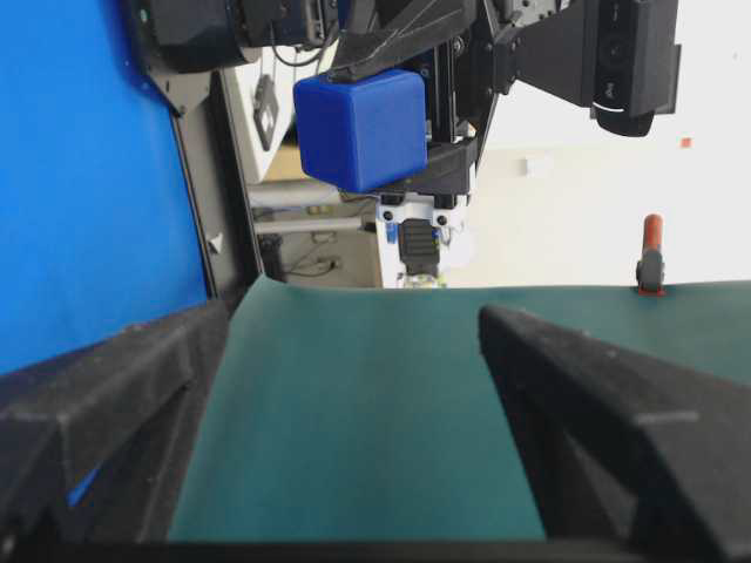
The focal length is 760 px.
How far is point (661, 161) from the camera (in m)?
2.96
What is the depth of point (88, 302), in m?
0.61
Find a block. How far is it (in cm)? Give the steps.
Position in the image: (358, 130)
Edges: (298, 137), (426, 127)
Size in pixels = √((426 - 298)² + (137 - 127)²) = 128 px
Physical size ≈ 5.3 cm
Depth = focal length × physical size / size in pixels = 760 × 5.3 / 128 = 31.5 cm
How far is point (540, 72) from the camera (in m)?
0.40
